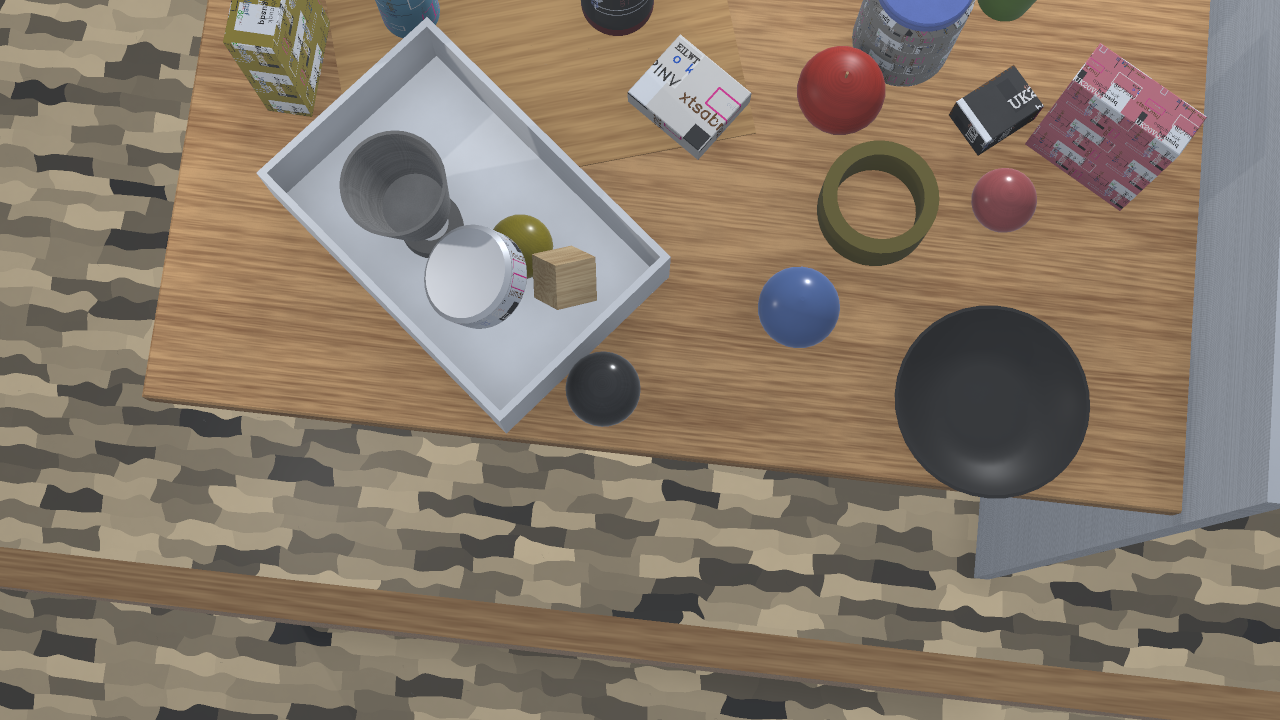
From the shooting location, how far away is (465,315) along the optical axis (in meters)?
1.425

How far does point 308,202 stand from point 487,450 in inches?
36.66

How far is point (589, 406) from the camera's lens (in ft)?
4.719

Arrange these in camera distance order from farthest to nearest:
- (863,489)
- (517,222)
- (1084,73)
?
1. (863,489)
2. (517,222)
3. (1084,73)

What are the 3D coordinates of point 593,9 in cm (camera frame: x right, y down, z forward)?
(-4.1, -31.0, 151.0)

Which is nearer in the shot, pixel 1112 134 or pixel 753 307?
pixel 1112 134

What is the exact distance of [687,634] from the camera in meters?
0.874

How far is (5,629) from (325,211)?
1151 mm

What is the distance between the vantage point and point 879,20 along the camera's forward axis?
1.434 metres

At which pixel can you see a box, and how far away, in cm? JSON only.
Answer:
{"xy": [279, 50], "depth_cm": 139.2}

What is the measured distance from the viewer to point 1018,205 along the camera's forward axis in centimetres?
147.3

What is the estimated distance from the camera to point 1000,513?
224.8cm

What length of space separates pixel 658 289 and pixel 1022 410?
1.104 feet

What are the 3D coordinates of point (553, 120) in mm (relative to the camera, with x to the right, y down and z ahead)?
(-78, -216, 1539)

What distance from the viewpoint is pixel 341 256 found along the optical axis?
144.0 cm

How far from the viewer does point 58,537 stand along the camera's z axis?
2.386 metres

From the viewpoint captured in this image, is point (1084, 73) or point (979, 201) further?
point (979, 201)

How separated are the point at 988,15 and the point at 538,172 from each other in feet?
1.430
